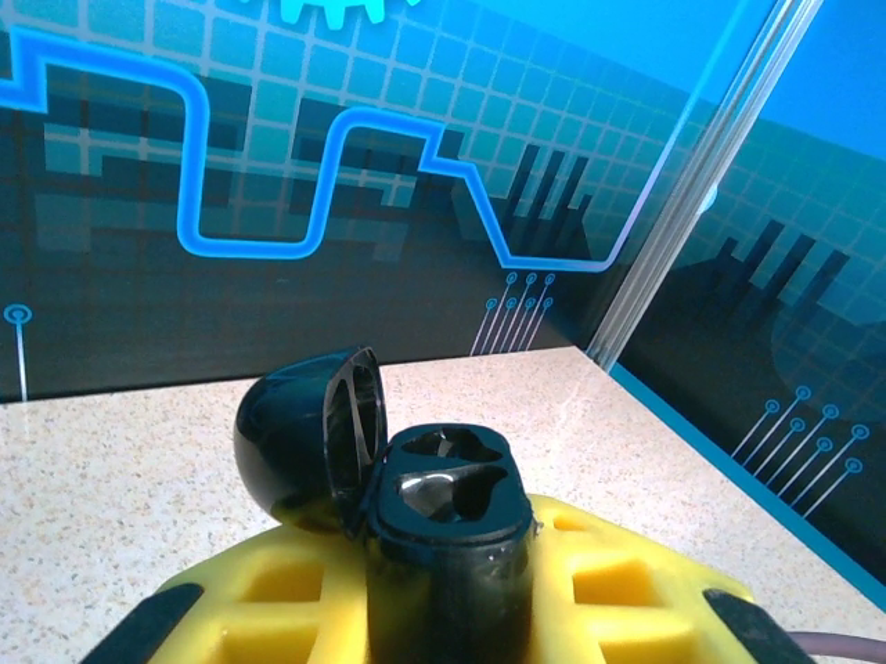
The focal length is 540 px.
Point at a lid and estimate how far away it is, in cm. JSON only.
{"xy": [312, 421], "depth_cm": 7.2}
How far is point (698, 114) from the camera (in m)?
0.719
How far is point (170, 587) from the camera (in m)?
0.067
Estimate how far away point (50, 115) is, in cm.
36.5
